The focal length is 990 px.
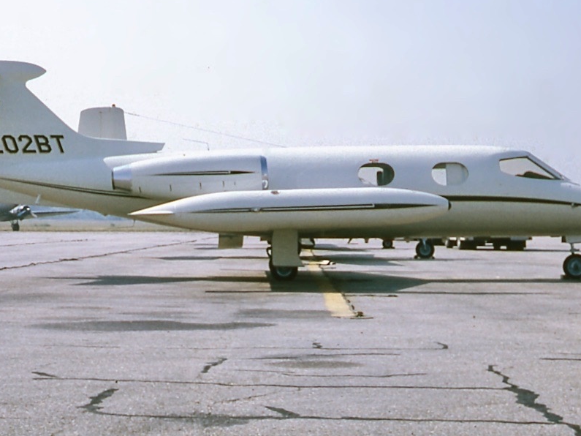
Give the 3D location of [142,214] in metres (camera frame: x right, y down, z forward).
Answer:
(-3.32, -0.08, 22.47)

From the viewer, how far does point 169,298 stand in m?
18.0

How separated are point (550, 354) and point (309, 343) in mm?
2678

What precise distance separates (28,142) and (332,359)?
1665 cm

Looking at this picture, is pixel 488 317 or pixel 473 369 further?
pixel 488 317

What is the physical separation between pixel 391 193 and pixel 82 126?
1364 centimetres

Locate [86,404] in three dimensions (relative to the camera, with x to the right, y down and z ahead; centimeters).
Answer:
(-156, 142, 774)

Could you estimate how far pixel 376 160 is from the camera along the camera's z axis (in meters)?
23.5

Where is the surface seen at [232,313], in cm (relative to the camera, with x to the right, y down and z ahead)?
(-87, 144, 1511)

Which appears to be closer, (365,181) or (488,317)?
(488,317)

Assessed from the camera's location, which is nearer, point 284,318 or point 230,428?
point 230,428

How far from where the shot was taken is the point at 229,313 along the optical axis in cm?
1510

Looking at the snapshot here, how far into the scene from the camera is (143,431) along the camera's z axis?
22.2 ft

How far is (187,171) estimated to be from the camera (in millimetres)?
23778

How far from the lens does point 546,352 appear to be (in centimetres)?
1059

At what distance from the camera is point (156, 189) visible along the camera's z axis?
78.4 feet

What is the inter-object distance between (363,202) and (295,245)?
178 centimetres

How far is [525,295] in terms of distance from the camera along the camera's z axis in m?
18.9

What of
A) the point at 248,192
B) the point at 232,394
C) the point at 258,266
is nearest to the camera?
the point at 232,394

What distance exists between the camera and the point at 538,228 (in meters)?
23.6

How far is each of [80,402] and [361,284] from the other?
554 inches

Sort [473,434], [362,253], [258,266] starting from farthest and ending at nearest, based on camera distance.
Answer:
1. [362,253]
2. [258,266]
3. [473,434]

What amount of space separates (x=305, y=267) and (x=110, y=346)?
18.2 metres
